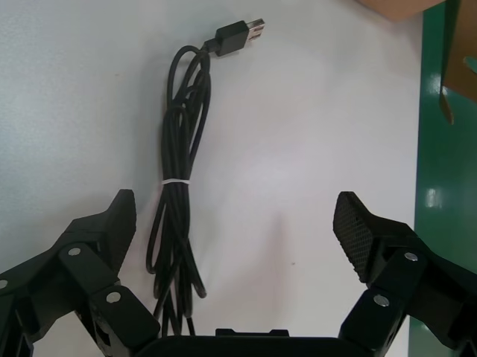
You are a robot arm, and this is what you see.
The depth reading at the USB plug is 7 in.
